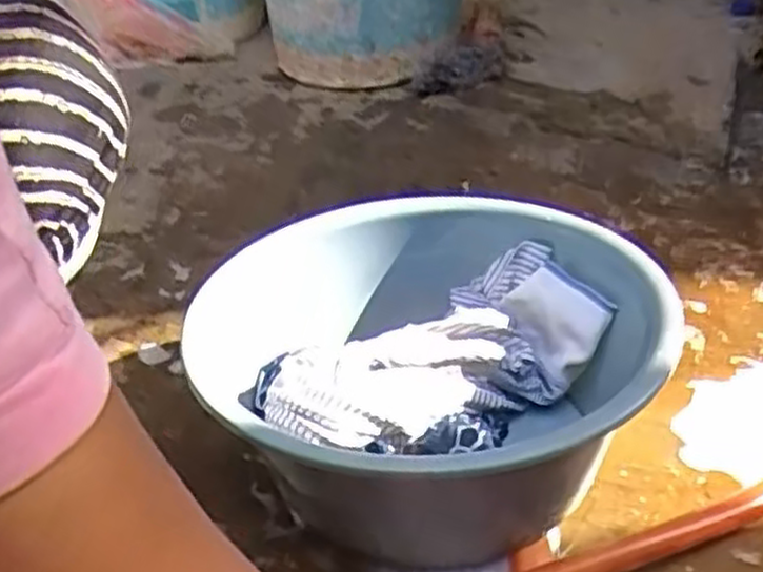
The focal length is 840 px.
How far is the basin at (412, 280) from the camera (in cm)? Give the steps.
Edges: (181, 360), (679, 360)
Actual size ≈ 39.5 cm
Size in the image = 679 - 181 = 498 px
Depth = focal length · actual size / size in the image = 840 · 39.5 / 498 = 66.6 cm
